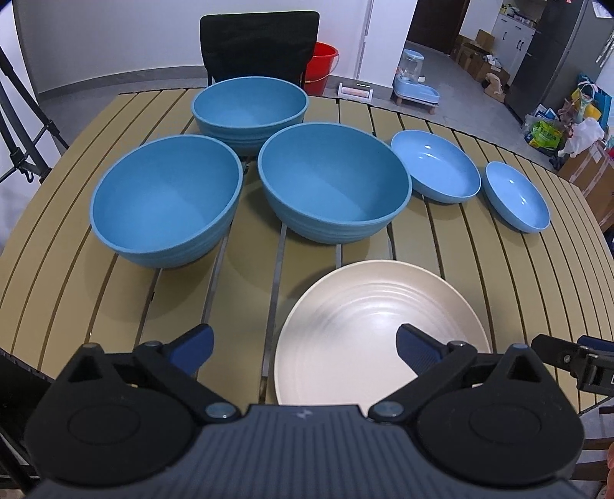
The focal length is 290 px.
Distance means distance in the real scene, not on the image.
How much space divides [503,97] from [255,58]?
9.192 ft

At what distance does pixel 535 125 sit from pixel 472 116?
63.1cm

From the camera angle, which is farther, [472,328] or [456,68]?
[456,68]

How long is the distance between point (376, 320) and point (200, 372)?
6.43 inches

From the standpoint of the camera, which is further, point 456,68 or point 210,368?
point 456,68

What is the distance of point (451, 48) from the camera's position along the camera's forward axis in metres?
2.743

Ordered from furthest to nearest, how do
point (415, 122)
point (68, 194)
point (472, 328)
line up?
point (415, 122) → point (68, 194) → point (472, 328)

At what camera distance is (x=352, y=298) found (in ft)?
0.848

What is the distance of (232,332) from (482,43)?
432.3cm

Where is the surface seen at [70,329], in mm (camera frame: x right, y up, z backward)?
(-245, -75, -212)

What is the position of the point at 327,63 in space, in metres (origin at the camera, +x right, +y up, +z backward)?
(0.095, 0.959, -1.193)

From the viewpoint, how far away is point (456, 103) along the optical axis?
1.769 meters

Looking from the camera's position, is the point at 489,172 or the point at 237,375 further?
the point at 489,172

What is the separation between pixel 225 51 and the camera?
66.0 centimetres

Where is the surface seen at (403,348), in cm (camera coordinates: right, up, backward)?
(4.6, -4.4, -12.8)

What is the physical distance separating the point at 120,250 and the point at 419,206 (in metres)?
0.340

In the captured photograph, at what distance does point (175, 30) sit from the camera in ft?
3.974

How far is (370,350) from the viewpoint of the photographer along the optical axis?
9.51 inches

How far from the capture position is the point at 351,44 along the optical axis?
4.146 feet

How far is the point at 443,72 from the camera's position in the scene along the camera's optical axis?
2.217 m

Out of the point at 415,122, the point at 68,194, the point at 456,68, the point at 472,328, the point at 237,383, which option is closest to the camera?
the point at 237,383

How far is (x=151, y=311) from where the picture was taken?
0.787 ft

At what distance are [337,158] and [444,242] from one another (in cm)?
16.5
